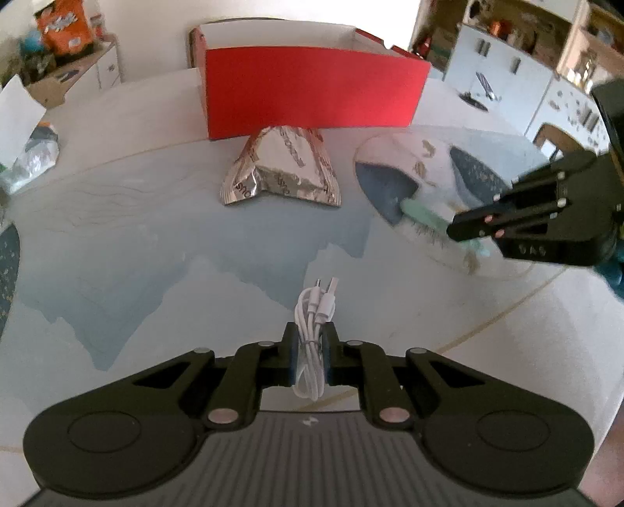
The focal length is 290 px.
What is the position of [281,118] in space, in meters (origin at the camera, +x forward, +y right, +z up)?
(0.304, -0.031, 0.161)

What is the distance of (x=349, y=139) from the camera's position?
32.8 centimetres

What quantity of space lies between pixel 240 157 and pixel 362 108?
0.18 metres

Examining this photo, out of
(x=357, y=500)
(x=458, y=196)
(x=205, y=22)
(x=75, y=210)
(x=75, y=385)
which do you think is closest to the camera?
(x=357, y=500)

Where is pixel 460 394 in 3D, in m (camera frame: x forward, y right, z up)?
(0.062, 0.039, -0.034)

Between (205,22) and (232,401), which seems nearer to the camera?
(232,401)

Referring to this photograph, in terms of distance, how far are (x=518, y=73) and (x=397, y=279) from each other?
2387 mm

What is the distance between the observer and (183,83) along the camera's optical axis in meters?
0.40

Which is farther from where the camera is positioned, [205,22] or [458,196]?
[205,22]

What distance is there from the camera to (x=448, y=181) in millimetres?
308

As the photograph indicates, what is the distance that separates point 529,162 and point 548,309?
1.183ft

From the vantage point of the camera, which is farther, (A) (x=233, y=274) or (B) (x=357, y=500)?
(A) (x=233, y=274)

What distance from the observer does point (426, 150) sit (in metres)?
0.34

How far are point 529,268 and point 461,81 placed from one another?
259.7cm

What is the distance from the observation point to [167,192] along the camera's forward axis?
0.24 metres

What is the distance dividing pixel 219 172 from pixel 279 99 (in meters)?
0.11

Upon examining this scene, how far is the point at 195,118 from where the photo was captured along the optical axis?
12.83 inches

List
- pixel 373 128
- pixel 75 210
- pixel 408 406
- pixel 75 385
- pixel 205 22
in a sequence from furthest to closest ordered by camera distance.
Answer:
pixel 205 22, pixel 373 128, pixel 75 210, pixel 75 385, pixel 408 406

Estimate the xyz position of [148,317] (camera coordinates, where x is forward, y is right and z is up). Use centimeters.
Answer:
(17.0, -10.6, -3.8)

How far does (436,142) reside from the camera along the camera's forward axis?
0.37m

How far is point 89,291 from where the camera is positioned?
0.17 metres

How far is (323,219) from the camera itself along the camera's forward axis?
24.1cm

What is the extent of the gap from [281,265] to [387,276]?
7.9 cm
